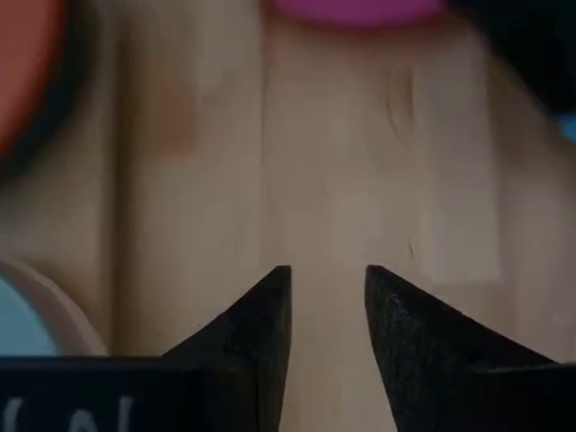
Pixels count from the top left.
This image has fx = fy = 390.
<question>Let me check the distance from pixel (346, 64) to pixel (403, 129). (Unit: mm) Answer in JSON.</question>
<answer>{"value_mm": 56}</answer>
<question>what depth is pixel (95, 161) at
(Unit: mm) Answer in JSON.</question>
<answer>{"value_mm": 217}</answer>
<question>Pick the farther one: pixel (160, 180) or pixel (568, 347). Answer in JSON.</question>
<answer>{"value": "pixel (160, 180)"}</answer>
